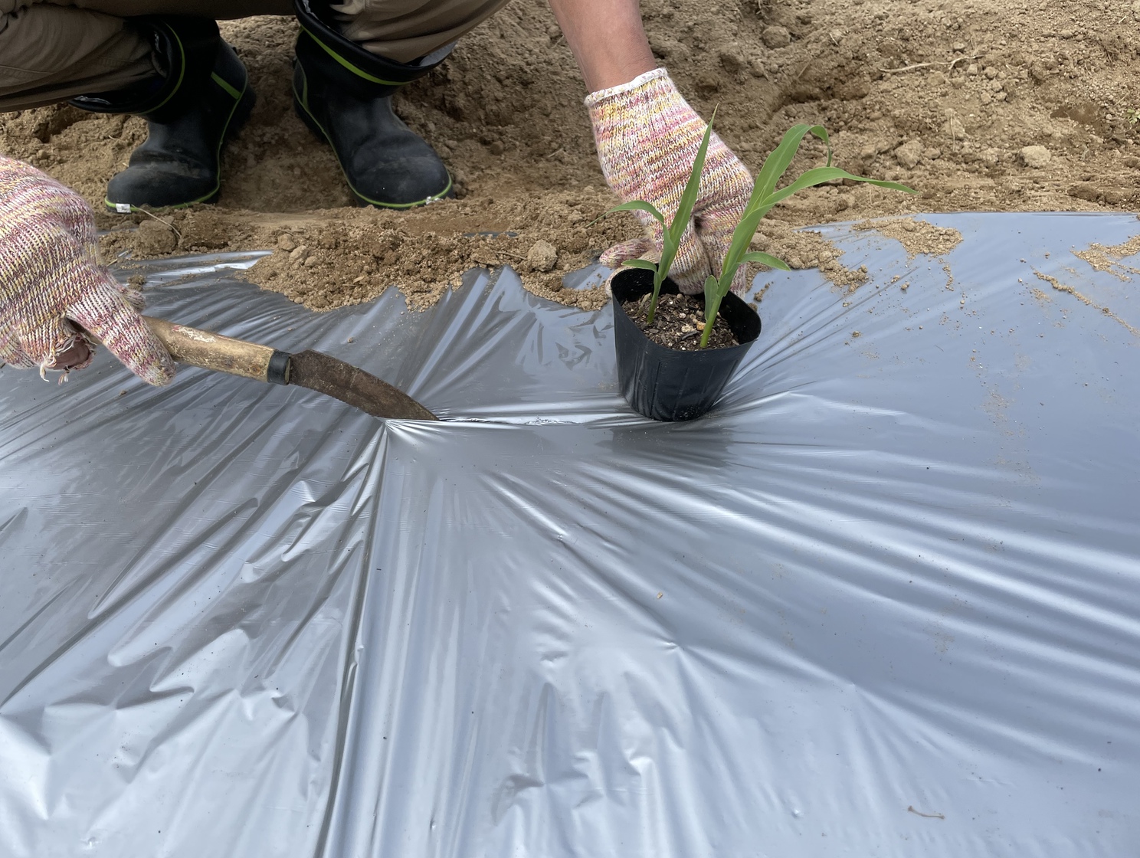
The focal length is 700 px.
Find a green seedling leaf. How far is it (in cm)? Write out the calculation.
Location: (679, 220)
Opposite edges: (645, 320), (714, 111)
Span in pixels = √((714 - 645)² + (320 - 111)²) = 220 px
Physical span ≈ 12.4 cm
Depth = focal length · physical span / span in pixels = 700 · 12.4 / 220 = 39.5 cm
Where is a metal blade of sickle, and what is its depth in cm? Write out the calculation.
Location: (354, 386)
Opposite edges: (289, 360), (438, 418)
Span in pixels = √((438 - 289)² + (418 - 360)²) = 160 px
Physical span ≈ 10.3 cm
Depth = focal length · physical span / span in pixels = 700 · 10.3 / 160 = 45.1 cm
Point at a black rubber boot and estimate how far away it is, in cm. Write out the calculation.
Location: (178, 115)
Opposite edges: (153, 206), (208, 20)
Span in pixels = √((208 - 153)² + (206 - 20)²) = 194 px
Physical span ≈ 19.8 cm
Depth = focal length · physical span / span in pixels = 700 · 19.8 / 194 = 71.4 cm
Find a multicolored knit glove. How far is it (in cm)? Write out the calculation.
Location: (663, 168)
Opposite edges: (623, 84), (735, 289)
Span in pixels = √((735 - 623)² + (289 - 84)²) = 234 px
Physical span ≈ 15.6 cm
Depth = focal length · physical span / span in pixels = 700 · 15.6 / 234 = 46.7 cm
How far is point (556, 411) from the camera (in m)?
0.470
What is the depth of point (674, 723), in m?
0.338
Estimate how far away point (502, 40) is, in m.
0.853
